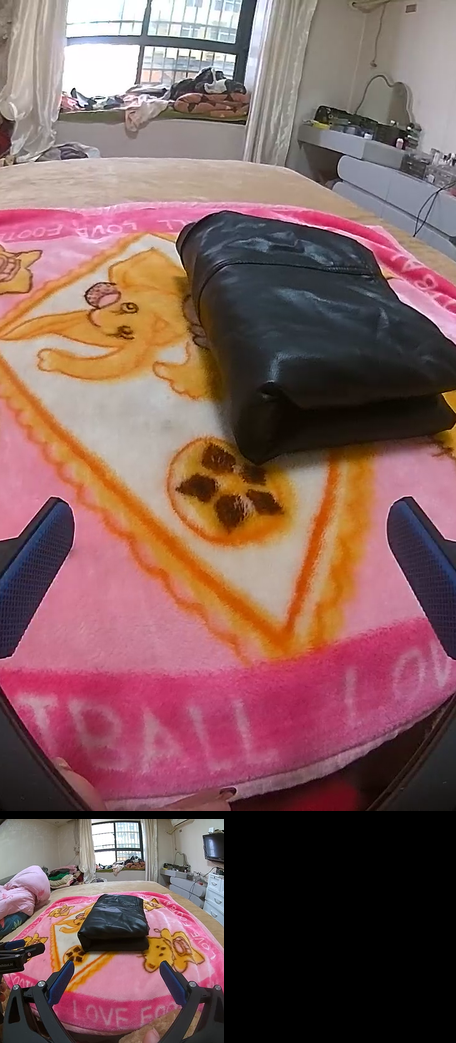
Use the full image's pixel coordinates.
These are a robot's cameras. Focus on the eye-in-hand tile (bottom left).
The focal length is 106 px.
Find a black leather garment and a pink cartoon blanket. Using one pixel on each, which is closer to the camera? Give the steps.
Black leather garment: at (116, 926), depth ≈ 28.1 cm
Pink cartoon blanket: at (195, 936), depth ≈ 32.6 cm
Compare the depths: 28.1 < 32.6
Closer to the camera: black leather garment
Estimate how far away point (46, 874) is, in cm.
174.4
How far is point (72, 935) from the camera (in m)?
0.381
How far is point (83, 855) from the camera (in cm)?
221.0
